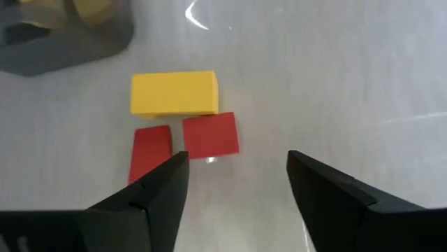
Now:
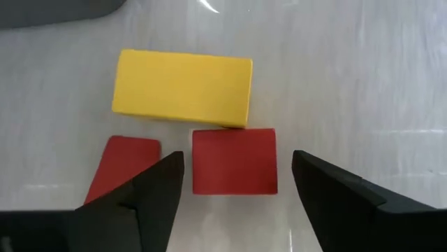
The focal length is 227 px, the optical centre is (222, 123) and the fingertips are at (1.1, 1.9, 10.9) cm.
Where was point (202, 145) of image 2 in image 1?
[189, 127]
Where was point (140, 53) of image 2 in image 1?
[144, 76]
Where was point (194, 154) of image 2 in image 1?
[184, 134]
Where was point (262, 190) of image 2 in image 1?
[229, 151]
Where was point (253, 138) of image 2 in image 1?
[220, 120]
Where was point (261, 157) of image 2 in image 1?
[226, 131]
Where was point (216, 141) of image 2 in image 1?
[198, 124]
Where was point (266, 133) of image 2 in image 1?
[228, 115]
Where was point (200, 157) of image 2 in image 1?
[188, 135]
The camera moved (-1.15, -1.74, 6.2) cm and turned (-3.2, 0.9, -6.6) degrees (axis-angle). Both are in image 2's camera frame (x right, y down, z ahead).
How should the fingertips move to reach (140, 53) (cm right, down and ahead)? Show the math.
Match in image 1: (144, 76)
Lens distortion: small
With the camera's turn undone = (144, 76) rotated by (3.2, -0.9, 6.6) degrees = (146, 53)
Shift in x = 146 - 140 = 6 px, too small to triangulate
Depth by eye ~ 10.1 cm
Right of the camera = (x - centre x) * depth / focal length = (140 - 222) * 10.1 / 227 = -3.6 cm
Down from the camera = (y - centre y) * depth / focal length = (53 - 123) * 10.1 / 227 = -3.1 cm
From the fingertips = (right, down, depth) - fingertips = (-3.6, -3.1, 10.1) - (1.1, 1.9, 10.9) = (-4.7, -5.0, -0.8) cm
If I closed now, would that point be between the fingertips? no
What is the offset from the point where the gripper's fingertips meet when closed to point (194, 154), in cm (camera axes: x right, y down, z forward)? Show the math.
Match in image 1: (184, 134)
Lens distortion: small
With the camera's turn undone = (184, 134) rotated by (3.2, -0.9, 6.6) degrees = (180, 117)
Shift in y = 117 - 154 = -37 px
Pixels from centre = 117 - 123 = -6 px
Depth = (focal length * move down - pixels from centre * move ahead) / shift = (227 * (-1.74) - (-6) * 6.2) / (-37) = (-394.98 - (-37.2)) / (-37) = -357.78 / (-37) = 9.7 cm
Right of the camera = (x - centre x) * depth / focal length = (194 - 222) * 9.7 / 227 = -1.2 cm
Down from the camera = (y - centre y) * depth / focal length = (154 - 123) * 9.7 / 227 = 1.3 cm
From the fingertips = (right, down, depth) - fingertips = (-1.2, 1.3, 9.7) - (1.1, 1.9, 10.9) = (-2.3, -0.6, -1.2) cm
If I closed now, would that point be between the fingertips? maybe
